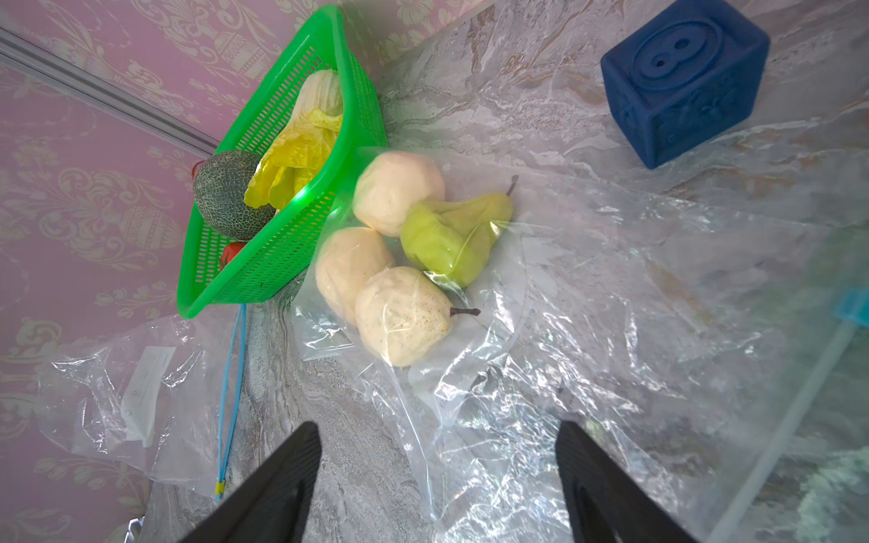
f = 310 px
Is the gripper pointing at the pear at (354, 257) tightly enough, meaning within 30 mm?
no
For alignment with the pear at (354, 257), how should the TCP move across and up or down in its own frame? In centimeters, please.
The sideways and vertical offset from the gripper's axis to the pear at (354, 257) is 7.1 cm to the left and 2.2 cm down.
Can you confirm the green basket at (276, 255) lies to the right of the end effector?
no
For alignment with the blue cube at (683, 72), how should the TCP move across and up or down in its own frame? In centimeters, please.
The alignment correction needed for the blue cube at (683, 72) in the end effector's frame is 12.5 cm to the right and 10.1 cm up.
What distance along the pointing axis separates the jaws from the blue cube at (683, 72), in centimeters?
11.8 cm more.
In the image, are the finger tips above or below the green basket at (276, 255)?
In the image, the finger tips are below the green basket at (276, 255).
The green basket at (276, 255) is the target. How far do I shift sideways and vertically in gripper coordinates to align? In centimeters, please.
Go 18.9 cm to the left and 6.1 cm down.
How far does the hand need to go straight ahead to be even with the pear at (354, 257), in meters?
The pear at (354, 257): 0.174 m.
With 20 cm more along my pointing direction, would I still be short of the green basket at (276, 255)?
yes
